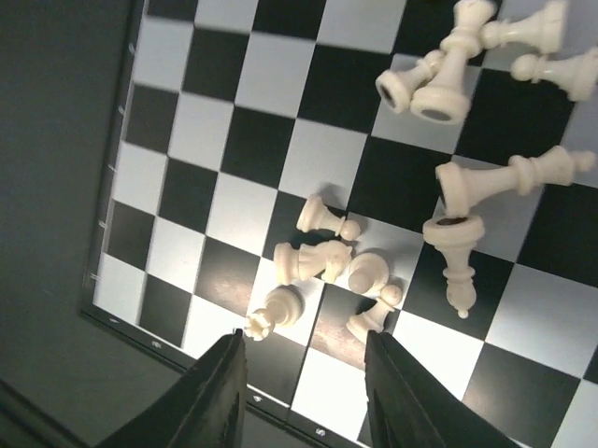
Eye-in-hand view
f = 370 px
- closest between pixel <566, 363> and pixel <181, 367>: pixel <566, 363>
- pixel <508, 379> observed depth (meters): 0.133
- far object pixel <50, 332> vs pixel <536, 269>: pixel <50, 332>
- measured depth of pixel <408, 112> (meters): 0.138
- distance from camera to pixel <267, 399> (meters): 0.173
